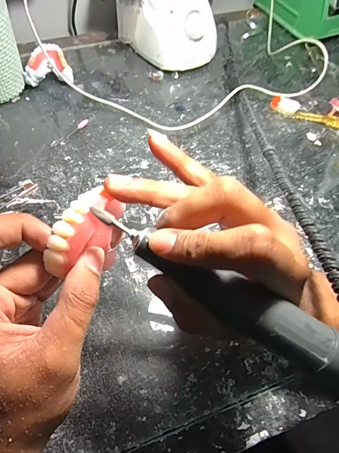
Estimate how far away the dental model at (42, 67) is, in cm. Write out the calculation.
Endpoints: (23, 74), (73, 74)
Real span: about 6.9 cm
Apparent span = 73 - 23 = 50 px
Focal length: about 310 px
Distance = focal length * real span / apparent span = 310 * 6.9 / 50 = 42.8 cm
